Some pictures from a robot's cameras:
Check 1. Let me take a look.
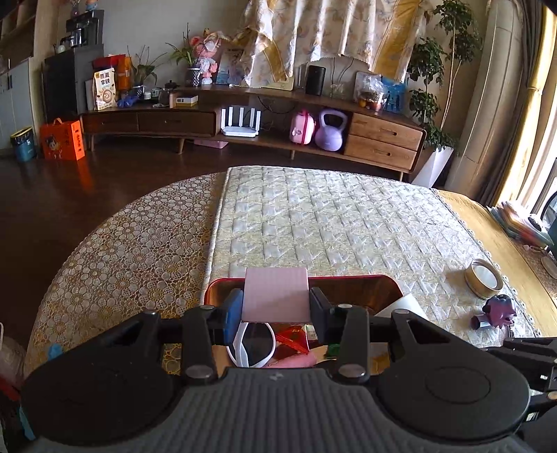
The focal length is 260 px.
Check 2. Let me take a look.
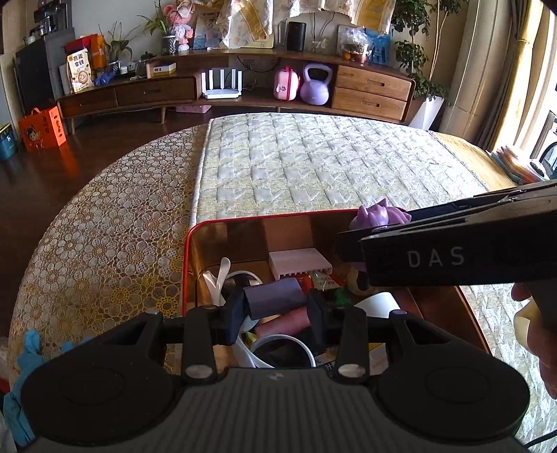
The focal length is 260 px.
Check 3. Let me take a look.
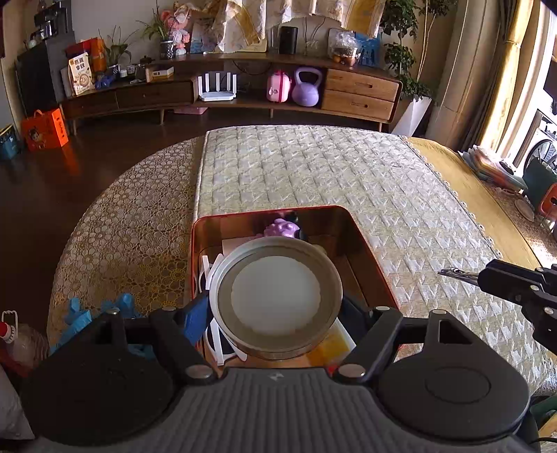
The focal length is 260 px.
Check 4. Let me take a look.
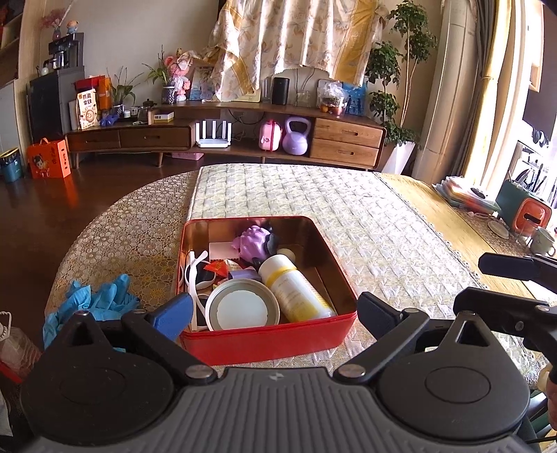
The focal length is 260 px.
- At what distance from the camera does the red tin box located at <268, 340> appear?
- I'd say 8.9 in.
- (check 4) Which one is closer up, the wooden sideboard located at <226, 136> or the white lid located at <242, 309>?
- The white lid, it seems.
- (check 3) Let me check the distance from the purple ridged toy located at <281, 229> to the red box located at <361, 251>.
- Around 3.6 in.
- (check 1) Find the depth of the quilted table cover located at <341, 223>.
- About 16.4 in from the camera.
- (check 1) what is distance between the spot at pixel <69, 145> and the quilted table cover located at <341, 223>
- I'd say 81.7 in.
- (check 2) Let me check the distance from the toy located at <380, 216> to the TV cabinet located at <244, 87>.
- 70.0 in or so.
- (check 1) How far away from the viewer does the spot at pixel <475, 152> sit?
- Looks like 54.1 in.
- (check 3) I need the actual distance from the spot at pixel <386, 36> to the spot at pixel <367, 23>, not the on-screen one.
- They're about 7.3 in apart.
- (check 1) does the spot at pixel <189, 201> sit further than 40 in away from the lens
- No
